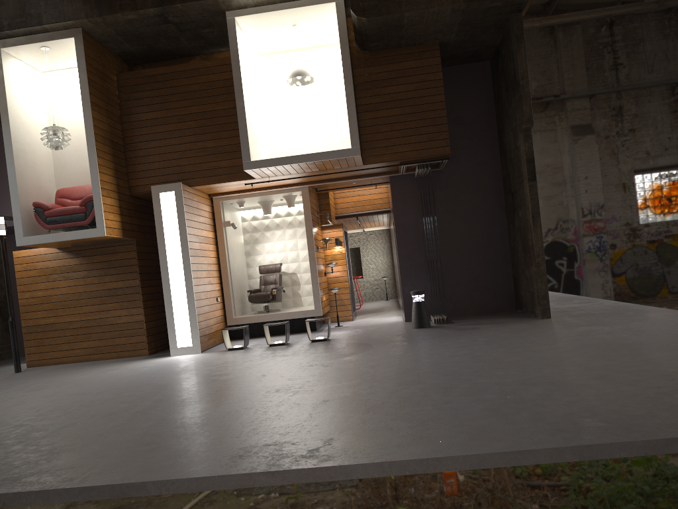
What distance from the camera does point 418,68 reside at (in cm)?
1057

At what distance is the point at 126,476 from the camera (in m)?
3.81

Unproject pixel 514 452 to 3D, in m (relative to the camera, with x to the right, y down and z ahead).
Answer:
(1.04, 1.00, 3.47)

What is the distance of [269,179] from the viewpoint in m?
10.9

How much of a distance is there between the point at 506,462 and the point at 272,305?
1074cm

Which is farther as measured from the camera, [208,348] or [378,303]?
[378,303]

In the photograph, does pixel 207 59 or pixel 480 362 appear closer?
pixel 480 362

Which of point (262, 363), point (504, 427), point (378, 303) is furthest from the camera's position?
point (378, 303)

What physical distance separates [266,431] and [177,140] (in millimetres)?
7859

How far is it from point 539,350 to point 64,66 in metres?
9.90

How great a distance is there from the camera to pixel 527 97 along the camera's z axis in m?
9.67

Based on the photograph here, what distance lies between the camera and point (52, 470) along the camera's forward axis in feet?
13.5

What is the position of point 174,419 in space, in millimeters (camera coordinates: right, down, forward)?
(-1503, 1235, 5357)

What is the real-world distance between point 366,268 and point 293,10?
12472 millimetres

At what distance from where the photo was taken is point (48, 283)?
1127cm

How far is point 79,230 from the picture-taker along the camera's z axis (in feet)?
35.4

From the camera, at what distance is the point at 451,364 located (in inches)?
258

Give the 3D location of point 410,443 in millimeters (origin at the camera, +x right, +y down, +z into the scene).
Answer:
(470, 1044, 3833)

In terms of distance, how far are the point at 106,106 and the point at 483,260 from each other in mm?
7732

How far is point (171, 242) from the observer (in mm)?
10544

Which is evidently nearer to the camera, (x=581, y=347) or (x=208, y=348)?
(x=581, y=347)

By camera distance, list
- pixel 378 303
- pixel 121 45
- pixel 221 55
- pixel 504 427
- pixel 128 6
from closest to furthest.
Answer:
pixel 504 427 → pixel 128 6 → pixel 121 45 → pixel 221 55 → pixel 378 303

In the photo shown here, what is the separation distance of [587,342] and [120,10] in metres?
8.70
